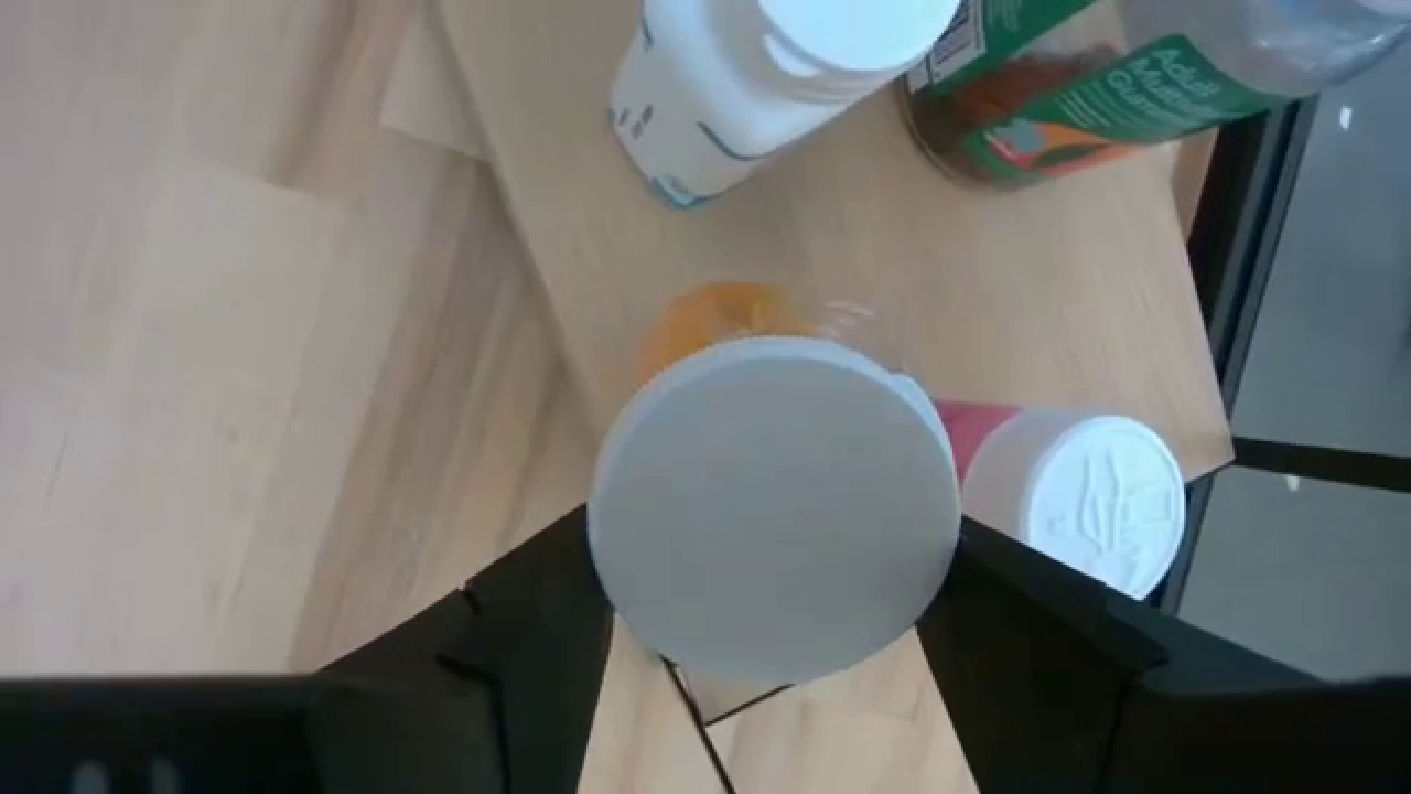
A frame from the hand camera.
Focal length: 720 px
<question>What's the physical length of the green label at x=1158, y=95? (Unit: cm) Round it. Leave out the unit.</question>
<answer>6</answer>
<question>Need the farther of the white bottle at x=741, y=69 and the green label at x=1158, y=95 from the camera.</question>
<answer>green label</answer>
